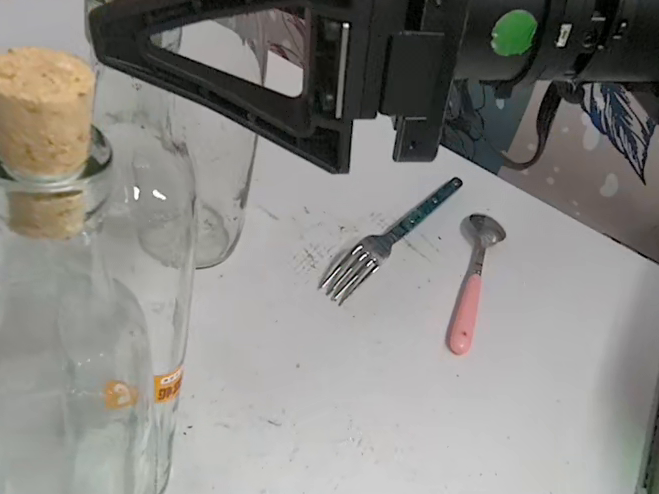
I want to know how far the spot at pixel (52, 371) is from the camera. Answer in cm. That's 18.0 cm.
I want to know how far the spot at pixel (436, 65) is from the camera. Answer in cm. That's 18.8 cm.
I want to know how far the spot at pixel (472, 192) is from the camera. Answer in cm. That's 66.0 cm.
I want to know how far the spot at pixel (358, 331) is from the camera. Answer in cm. That's 49.7 cm.
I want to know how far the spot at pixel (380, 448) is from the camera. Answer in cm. That's 43.0 cm.
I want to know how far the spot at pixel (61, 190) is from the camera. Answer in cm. That's 15.1 cm.
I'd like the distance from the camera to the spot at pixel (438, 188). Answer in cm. I'd say 65.1 cm.
